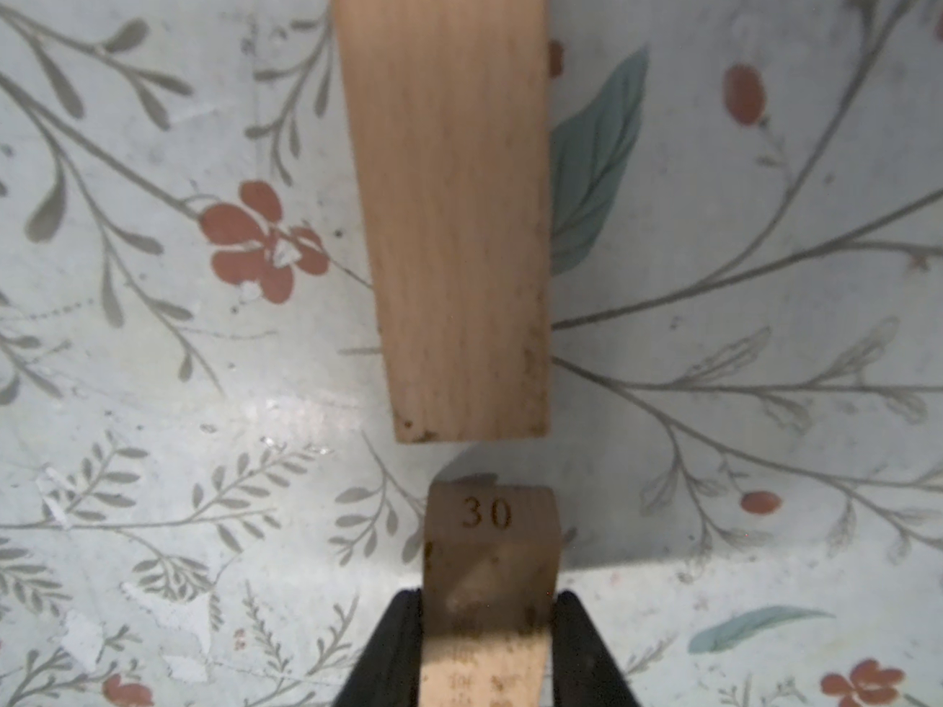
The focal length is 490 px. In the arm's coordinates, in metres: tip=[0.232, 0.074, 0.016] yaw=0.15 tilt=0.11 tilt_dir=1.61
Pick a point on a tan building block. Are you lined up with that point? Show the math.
Tan building block: at (490, 539)
Spot straight below the gripper: (493, 620)
Offset right in the image ≈ -0.001 m
Offset up in the image ≈ 0.023 m
Image right, in the arm's axes = (cos(yaw), sin(yaw)) = (cos(0.15), sin(0.15)) = (0.989, 0.149)
Image up, in the arm's axes = (-sin(yaw), cos(yaw)) = (-0.149, 0.989)
Move = offset right × image right + offset up × image up = -0.001 × (0.989, 0.149) + 0.023 × (-0.149, 0.989) = (-0.004, 0.023) m
Goal = tip + move = (0.232, 0.074) + (-0.004, 0.023) = (0.228, 0.097) m
Length of the move = √((-0.004)² + 0.023²) = 0.023 m
Lined up (within 0.02 m)? 0.023 ≥ 0.02, so no
